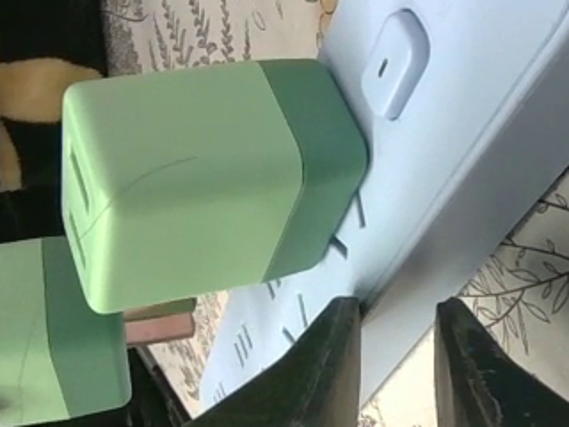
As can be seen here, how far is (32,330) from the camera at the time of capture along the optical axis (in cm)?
15.4

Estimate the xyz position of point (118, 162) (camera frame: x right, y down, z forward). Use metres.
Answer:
(-0.024, -0.007, 0.118)

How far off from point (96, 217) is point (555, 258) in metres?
0.078

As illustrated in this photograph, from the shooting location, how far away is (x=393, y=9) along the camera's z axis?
11.8cm

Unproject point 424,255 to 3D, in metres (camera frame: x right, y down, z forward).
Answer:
(0.024, 0.007, 0.128)

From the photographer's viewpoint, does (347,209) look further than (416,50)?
Yes

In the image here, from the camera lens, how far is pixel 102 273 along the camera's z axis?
0.128 metres

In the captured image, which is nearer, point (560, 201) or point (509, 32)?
point (509, 32)

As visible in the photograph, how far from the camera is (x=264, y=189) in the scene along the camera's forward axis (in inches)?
4.85

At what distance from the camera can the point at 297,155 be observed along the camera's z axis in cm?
12.5

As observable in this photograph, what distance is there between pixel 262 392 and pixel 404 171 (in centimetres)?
4.4

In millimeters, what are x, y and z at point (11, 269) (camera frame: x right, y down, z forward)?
(-52, 11, 160)

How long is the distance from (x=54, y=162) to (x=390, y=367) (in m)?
0.304

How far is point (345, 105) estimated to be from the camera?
0.134 m

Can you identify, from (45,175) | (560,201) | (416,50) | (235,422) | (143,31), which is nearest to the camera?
(235,422)

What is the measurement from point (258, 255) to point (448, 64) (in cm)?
5.0

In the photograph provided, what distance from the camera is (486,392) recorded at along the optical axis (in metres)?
0.091

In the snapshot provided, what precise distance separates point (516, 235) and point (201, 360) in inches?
10.29

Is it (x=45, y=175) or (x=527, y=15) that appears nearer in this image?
(x=527, y=15)

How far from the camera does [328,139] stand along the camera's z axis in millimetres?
129

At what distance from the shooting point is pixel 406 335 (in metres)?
0.163

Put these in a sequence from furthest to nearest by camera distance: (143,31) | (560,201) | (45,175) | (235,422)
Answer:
(45,175) > (143,31) > (560,201) > (235,422)

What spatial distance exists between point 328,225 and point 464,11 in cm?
5.1
